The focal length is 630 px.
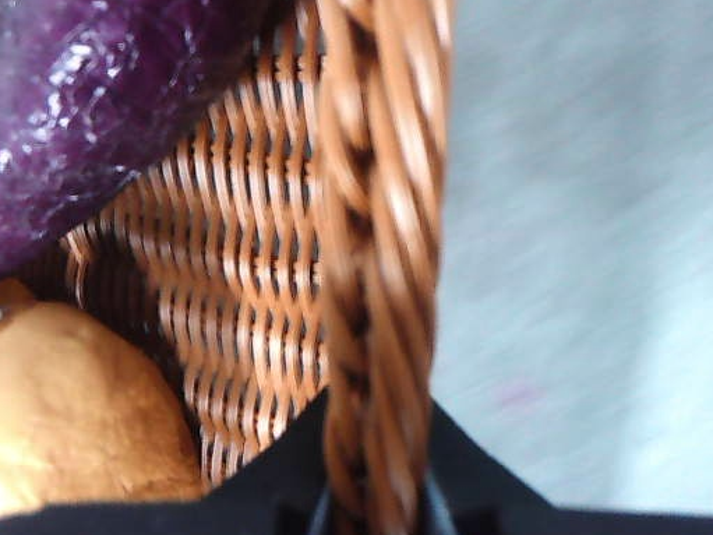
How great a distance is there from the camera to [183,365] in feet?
0.584

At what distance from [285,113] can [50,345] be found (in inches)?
3.24

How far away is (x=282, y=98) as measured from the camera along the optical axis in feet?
0.479

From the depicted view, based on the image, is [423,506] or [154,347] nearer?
[423,506]

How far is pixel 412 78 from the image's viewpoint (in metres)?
0.072

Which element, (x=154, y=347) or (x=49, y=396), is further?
(x=154, y=347)

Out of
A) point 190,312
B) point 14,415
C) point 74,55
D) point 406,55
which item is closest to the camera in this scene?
point 406,55

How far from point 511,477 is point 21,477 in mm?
114

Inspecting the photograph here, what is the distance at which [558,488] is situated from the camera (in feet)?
0.611

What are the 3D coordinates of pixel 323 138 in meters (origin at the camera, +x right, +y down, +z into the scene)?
(-0.004, -0.017, 0.081)

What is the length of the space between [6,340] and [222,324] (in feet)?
0.168

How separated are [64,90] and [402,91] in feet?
0.231

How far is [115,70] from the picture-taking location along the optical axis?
111mm

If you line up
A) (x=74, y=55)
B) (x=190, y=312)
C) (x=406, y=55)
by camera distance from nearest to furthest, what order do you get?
(x=406, y=55) → (x=74, y=55) → (x=190, y=312)

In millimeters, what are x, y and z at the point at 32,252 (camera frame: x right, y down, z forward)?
(-72, -3, 144)

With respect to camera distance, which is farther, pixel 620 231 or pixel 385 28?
pixel 620 231

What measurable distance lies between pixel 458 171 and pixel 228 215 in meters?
0.064

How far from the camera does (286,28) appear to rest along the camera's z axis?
0.459 ft

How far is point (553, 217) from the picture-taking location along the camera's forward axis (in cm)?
16.8

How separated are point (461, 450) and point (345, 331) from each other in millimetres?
28

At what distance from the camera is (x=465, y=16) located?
165 mm

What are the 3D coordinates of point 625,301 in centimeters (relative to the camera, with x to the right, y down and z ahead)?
(7.2, 0.9, 16.6)

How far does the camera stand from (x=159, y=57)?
112mm
